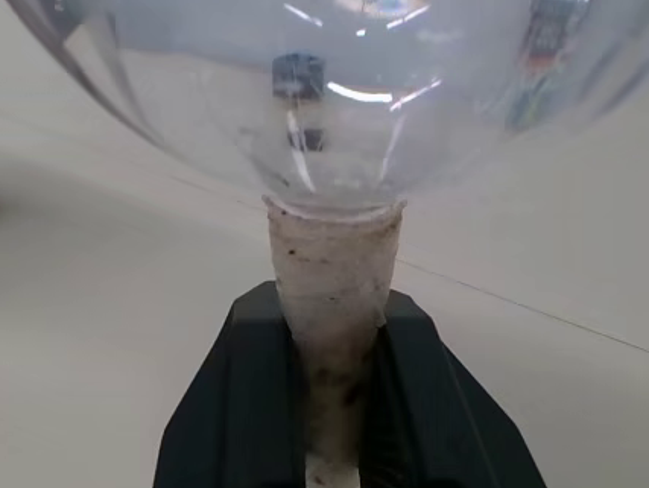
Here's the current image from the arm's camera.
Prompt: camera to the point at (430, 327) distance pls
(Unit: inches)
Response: 3.1 in.

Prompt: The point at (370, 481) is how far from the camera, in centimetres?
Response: 7.6 cm.

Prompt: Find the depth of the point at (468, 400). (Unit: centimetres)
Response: 7.0 cm.

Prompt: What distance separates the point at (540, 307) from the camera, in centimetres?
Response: 17.9 cm.

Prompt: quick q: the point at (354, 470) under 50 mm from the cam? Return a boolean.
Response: False

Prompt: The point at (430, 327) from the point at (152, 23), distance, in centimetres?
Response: 5.6 cm.

